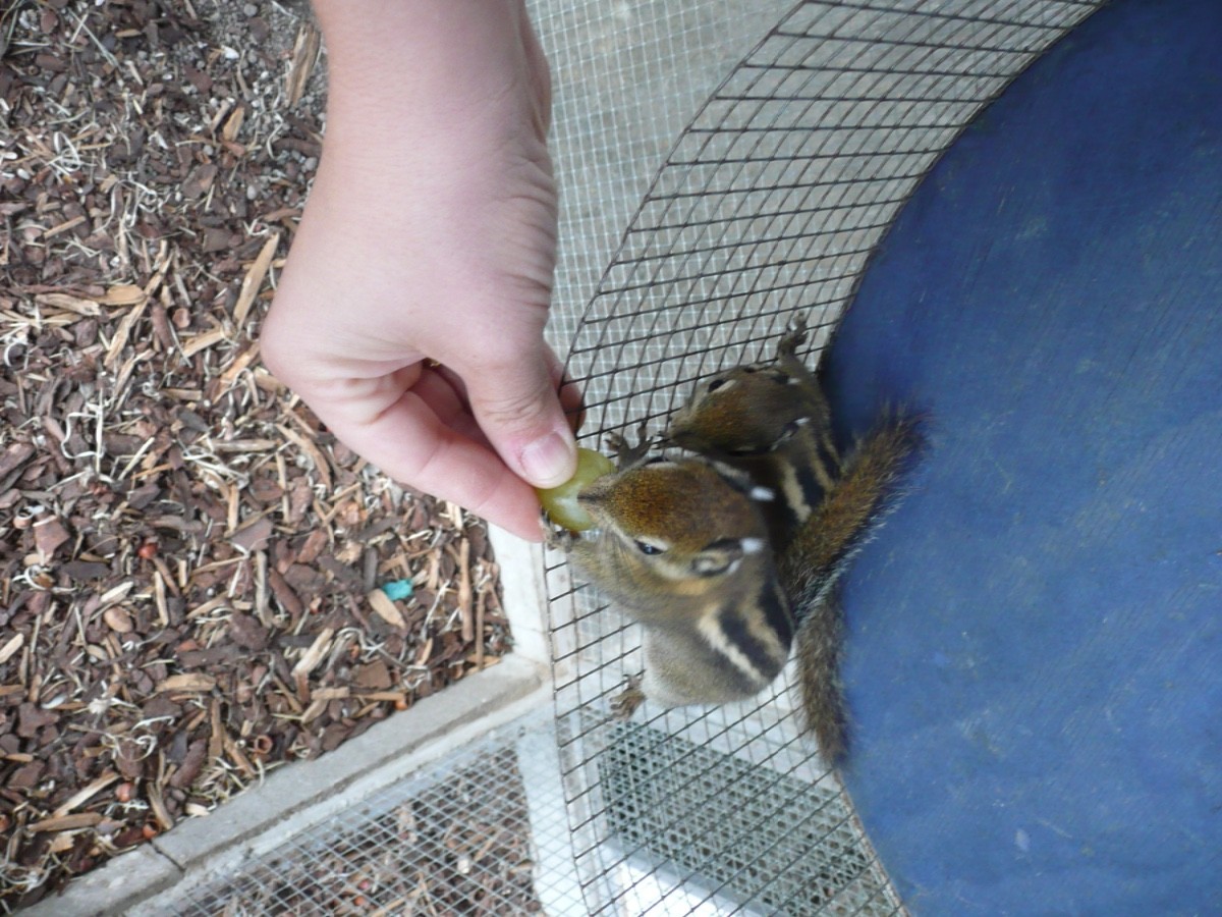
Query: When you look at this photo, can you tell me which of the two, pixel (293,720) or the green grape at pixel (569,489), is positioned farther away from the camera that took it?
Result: pixel (293,720)
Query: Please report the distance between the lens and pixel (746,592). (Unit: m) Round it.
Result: approximately 0.28 m
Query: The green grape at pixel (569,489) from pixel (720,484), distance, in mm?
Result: approximately 39 mm
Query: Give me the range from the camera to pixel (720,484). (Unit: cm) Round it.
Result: approximately 29 cm
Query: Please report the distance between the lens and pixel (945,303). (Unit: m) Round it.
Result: approximately 0.25 m
